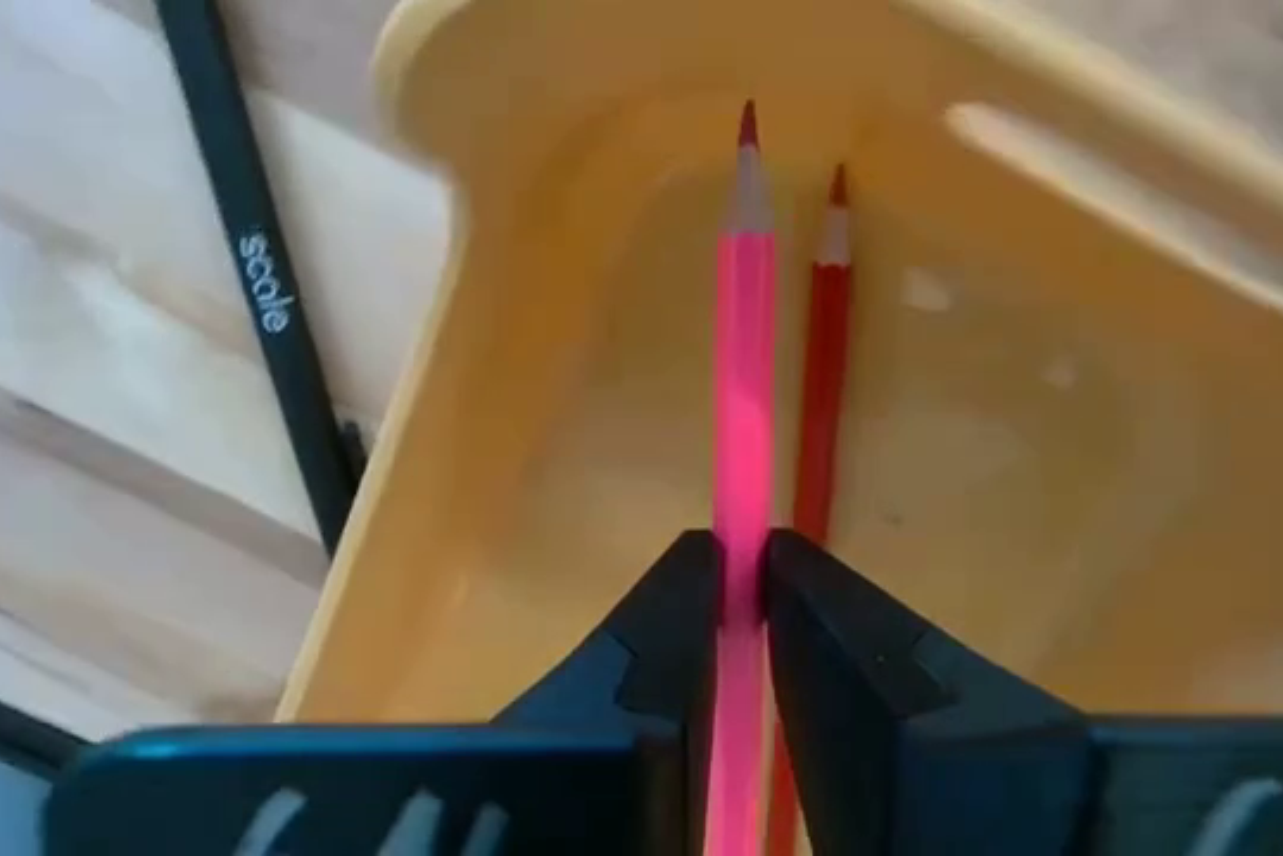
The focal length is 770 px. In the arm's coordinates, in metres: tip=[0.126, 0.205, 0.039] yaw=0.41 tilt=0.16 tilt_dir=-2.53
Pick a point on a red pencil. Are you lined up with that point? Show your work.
Red pencil: at (820, 357)
Spot straight below the gripper: (768, 428)
Offset right in the picture ≈ 0.010 m
Offset up in the picture ≈ 0.014 m
Picture right, in the arm's axes = (cos(yaw), sin(yaw)) = (cos(0.41), sin(0.41)) = (0.917, 0.399)
Picture up, in the arm's axes = (-sin(yaw), cos(yaw)) = (-0.399, 0.917)
Move = offset right × picture right + offset up × picture up = 0.010 × (0.917, 0.399) + 0.014 × (-0.399, 0.917) = (0.004, 0.017) m
Goal = tip + move = (0.126, 0.205) + (0.004, 0.017) = (0.130, 0.222) m
Length of the move = √(0.004² + 0.017²) = 0.017 m
Lined up (within 0.02 m)? 0.017 < 0.02, so yes
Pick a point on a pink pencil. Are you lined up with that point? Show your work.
Pink pencil: at (744, 357)
Spot straight below the gripper: (768, 428)
Offset right in the picture ≈ -0.001 m
Offset up in the picture ≈ 0.031 m
Picture right, in the arm's axes = (cos(yaw), sin(yaw)) = (cos(0.41), sin(0.41)) = (0.917, 0.399)
Picture up, in the arm's axes = (-sin(yaw), cos(yaw)) = (-0.399, 0.917)
Move = offset right × picture right + offset up × picture up = -0.001 × (0.917, 0.399) + 0.031 × (-0.399, 0.917) = (-0.013, 0.028) m
Goal = tip + move = (0.126, 0.205) + (-0.013, 0.028) = (0.113, 0.233) m
Length of the move = √((-0.013)² + 0.028²) = 0.031 m
Lined up (within 0.02 m)? 0.031 ≥ 0.02, so no
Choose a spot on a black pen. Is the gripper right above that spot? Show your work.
Black pen: at (260, 265)
Spot straight below the gripper: (768, 428)
Offset right in the picture ≈ -0.098 m
Offset up in the picture ≈ 0.031 m
Picture right, in the arm's axes = (cos(yaw), sin(yaw)) = (cos(0.41), sin(0.41)) = (0.917, 0.399)
Picture up, in the arm's axes = (-sin(yaw), cos(yaw)) = (-0.399, 0.917)
Move = offset right × picture right + offset up × picture up = -0.098 × (0.917, 0.399) + 0.031 × (-0.399, 0.917) = (-0.102, -0.011) m
Goal = tip + move = (0.126, 0.205) + (-0.102, -0.011) = (0.024, 0.194) m
Length of the move = √((-0.102)² + (-0.011)²) = 0.103 m
Lined up (within 0.02 m)? 0.103 ≥ 0.02, so no
